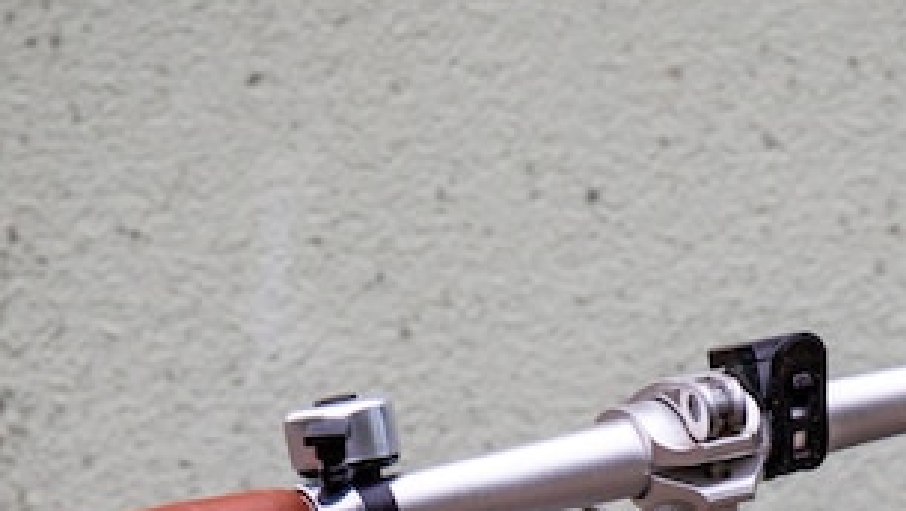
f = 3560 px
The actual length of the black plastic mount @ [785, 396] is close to 1.8 in.
